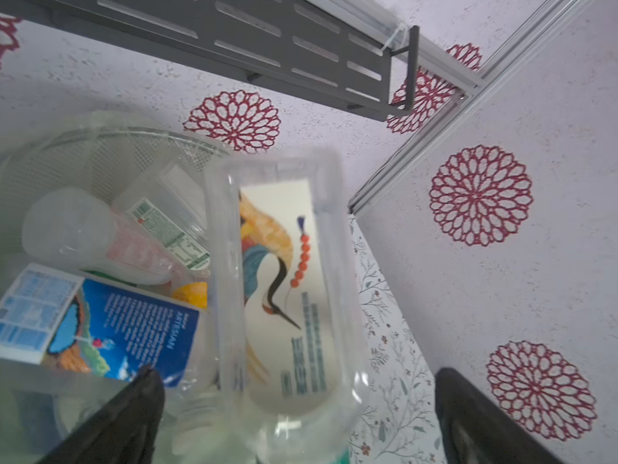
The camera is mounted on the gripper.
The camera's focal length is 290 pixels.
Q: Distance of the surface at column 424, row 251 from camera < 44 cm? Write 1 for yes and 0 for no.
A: 0
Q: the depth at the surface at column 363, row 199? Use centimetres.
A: Looks like 87.0 cm.
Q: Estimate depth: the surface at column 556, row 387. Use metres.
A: That's 0.572 m.
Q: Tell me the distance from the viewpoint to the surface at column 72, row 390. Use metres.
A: About 0.164 m from the camera.
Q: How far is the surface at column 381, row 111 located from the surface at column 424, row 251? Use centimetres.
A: About 44.7 cm, straight-line.
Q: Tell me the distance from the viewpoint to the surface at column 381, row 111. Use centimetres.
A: Its depth is about 40.7 cm.
